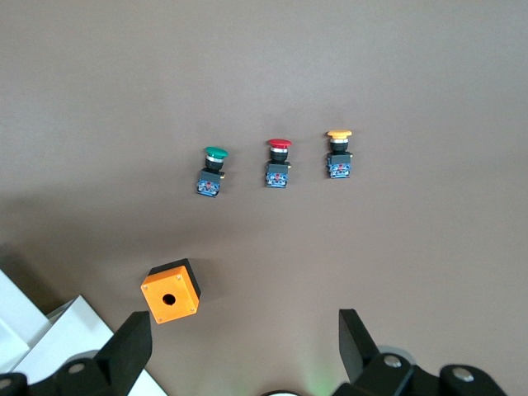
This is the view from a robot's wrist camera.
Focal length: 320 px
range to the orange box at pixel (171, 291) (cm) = 53
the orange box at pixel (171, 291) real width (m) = 0.09
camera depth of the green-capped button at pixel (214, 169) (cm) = 52
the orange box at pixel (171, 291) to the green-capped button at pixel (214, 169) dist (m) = 0.21
